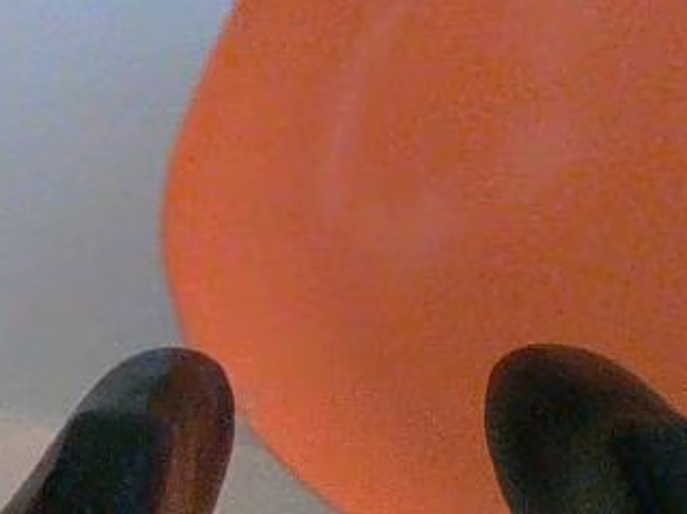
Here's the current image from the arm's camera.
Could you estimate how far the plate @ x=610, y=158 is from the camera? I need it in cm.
21.3 centimetres

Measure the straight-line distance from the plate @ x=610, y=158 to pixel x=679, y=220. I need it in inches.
0.8 inches

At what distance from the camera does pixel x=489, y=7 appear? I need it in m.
0.220 metres

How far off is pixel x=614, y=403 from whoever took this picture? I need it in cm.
8.4 centimetres

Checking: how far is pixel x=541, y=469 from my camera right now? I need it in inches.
3.5 inches

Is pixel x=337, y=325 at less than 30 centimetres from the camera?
yes

